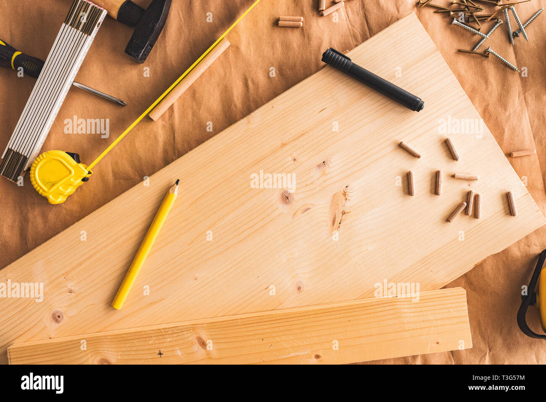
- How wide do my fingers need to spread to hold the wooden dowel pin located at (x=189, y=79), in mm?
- Approximately 11mm.
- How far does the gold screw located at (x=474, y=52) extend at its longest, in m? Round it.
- My estimate is 0.04m.
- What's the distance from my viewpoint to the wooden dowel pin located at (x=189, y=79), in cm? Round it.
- Estimated at 48cm.
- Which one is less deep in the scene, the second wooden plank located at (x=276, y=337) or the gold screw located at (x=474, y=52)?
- Looks like the second wooden plank.
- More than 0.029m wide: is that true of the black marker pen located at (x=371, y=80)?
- Nope
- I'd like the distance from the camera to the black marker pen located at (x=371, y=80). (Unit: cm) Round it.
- I'd say 44cm.
